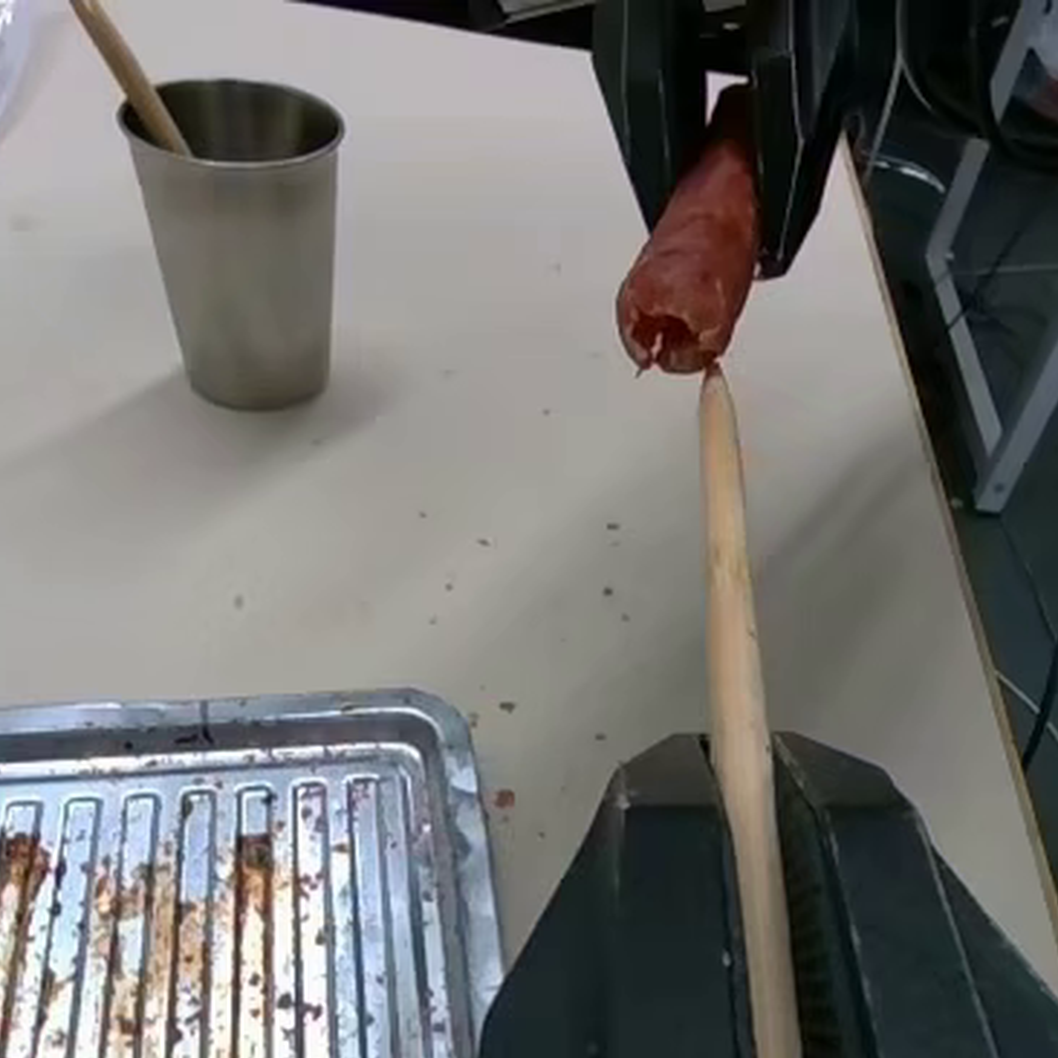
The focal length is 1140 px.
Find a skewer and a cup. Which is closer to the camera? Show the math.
Skewer: pixel (727, 582), depth ≈ 10.8 cm
Cup: pixel (261, 244), depth ≈ 32.2 cm
Comparison: 10.8 < 32.2
Closer: skewer
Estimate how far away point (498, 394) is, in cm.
39.0
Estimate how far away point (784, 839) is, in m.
0.082
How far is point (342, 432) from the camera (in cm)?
36.4
